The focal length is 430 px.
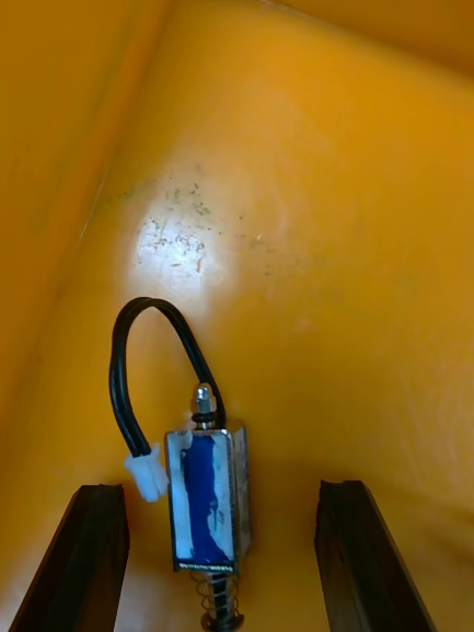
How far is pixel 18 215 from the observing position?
8.6cm

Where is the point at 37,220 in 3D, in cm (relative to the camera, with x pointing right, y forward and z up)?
(-4.4, 9.3, 2.1)

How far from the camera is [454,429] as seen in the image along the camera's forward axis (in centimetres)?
11.2

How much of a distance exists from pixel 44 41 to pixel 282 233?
0.220 ft

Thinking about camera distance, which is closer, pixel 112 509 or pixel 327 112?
pixel 112 509

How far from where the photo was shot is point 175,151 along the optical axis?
0.113 meters

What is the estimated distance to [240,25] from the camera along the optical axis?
0.114m

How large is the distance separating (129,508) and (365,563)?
59 millimetres

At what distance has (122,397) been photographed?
78 millimetres

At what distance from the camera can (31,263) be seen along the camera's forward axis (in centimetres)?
9.6

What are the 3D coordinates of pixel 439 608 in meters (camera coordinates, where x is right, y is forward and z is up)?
(0.050, 0.110, -0.072)

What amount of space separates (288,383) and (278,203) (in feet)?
0.155

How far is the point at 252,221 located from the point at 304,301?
25 mm

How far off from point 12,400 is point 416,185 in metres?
0.120

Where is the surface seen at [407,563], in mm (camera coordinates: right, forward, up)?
(43, 111, -62)

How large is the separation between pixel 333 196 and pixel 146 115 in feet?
0.180

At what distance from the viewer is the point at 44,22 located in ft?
0.238

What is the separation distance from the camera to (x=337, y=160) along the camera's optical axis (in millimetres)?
113

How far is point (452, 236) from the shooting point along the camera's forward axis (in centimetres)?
11.3
